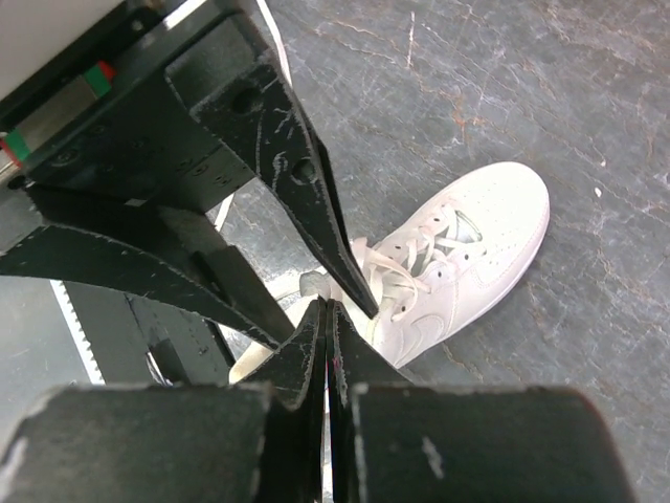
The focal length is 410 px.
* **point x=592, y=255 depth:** 34.2 cm.
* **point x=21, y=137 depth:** 9.2 cm.
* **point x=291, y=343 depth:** 10.2 cm.
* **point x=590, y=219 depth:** 34.8 cm.
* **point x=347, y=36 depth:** 42.8 cm.
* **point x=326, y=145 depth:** 40.5 cm.
